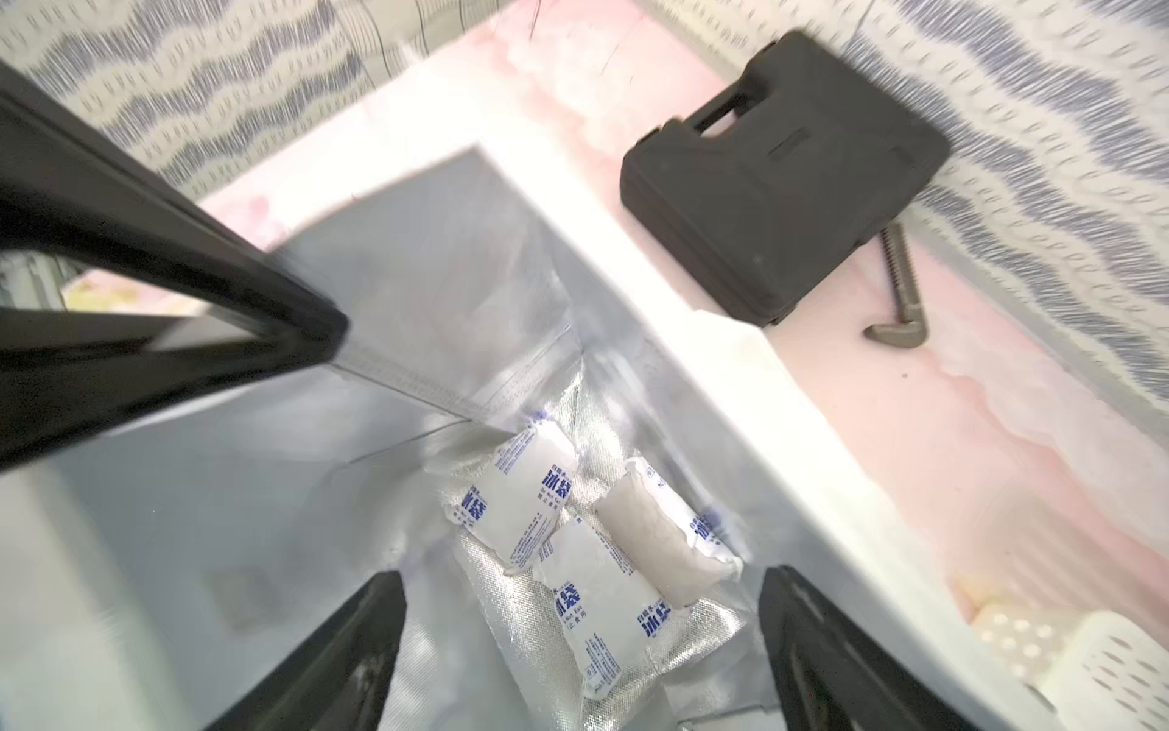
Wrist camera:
Input: How wide does the black case near (761, 201) measure in inches? No need to be exact.
Output: 9 inches
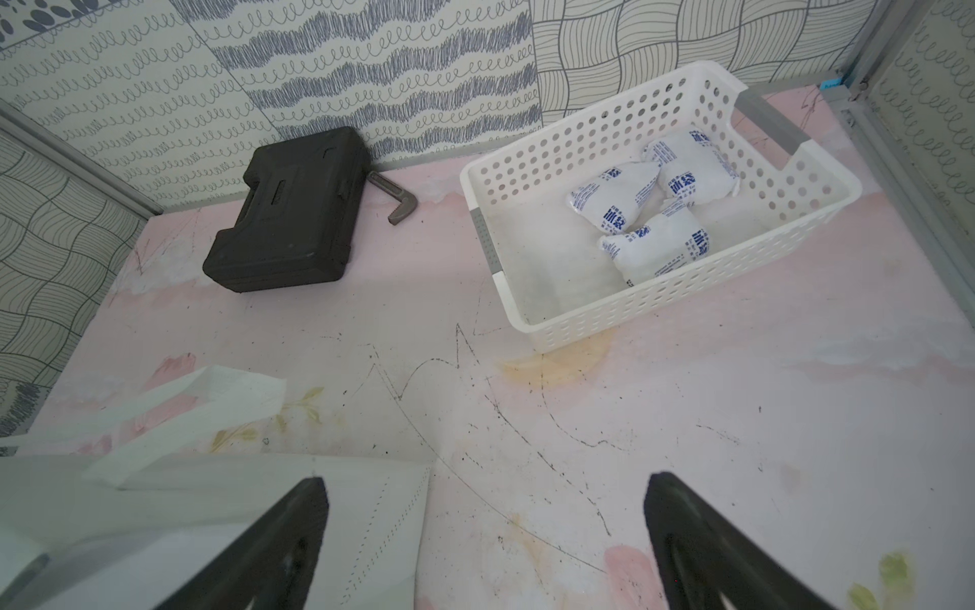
Input: How wide does the white basket near (566, 295) measure in inches? No need to be exact.
Output: 12 inches
